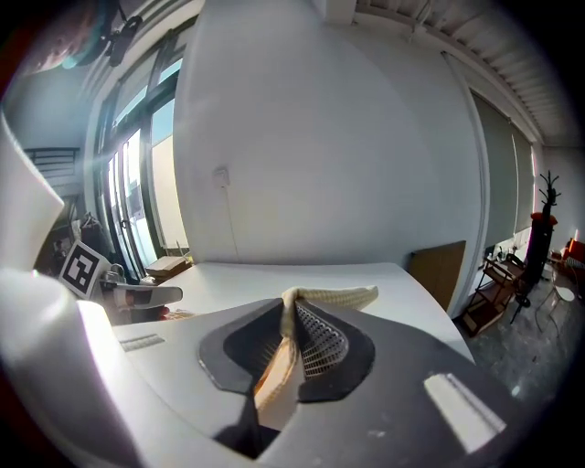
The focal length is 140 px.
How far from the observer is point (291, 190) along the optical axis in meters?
0.70

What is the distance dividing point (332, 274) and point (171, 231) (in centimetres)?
166.7

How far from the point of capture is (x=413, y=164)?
1.892 feet

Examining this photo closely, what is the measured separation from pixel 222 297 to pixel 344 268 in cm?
54.3

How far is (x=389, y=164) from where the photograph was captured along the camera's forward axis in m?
0.60

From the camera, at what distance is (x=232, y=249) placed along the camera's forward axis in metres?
0.82

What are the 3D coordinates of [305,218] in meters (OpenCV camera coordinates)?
(0.072, -0.069, 0.721)

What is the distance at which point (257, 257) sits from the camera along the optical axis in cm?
80.9

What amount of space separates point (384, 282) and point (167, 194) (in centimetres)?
188.8

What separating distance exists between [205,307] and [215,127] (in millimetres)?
943

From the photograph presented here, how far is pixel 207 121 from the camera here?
0.64 meters

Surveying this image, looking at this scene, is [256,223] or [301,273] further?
[256,223]

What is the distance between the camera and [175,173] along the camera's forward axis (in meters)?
0.73

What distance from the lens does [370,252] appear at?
0.72 meters

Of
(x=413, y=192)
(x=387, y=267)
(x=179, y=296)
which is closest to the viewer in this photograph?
(x=179, y=296)

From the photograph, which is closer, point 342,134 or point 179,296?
point 179,296

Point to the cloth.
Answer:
(274,366)

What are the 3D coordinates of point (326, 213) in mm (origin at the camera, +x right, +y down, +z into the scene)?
(180, -92, 701)
